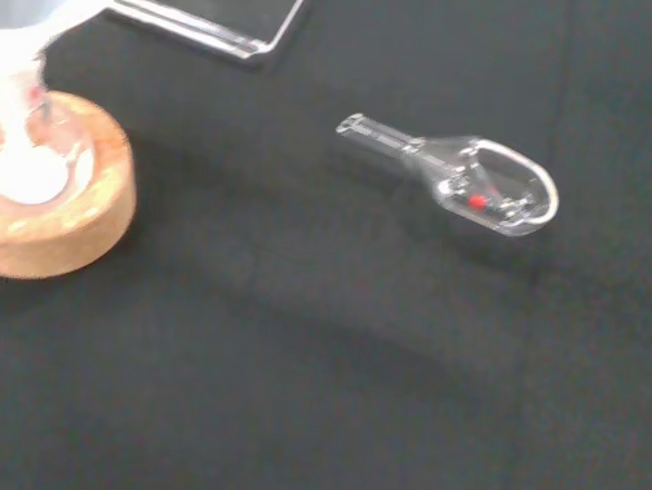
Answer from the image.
Guess how far point (279, 281) is from the lens.
A. 7.7 inches
B. 13.4 inches

B. 13.4 inches

What's the range from the camera to point (548, 241)?
A. 14.8 inches
B. 7.3 inches
C. 3.6 inches
D. 30.3 inches

A. 14.8 inches

Estimate the true distance between point (137, 9) and point (631, 131).
A. 23.2 inches
B. 10.7 inches
C. 7.2 inches
D. 15.7 inches

B. 10.7 inches

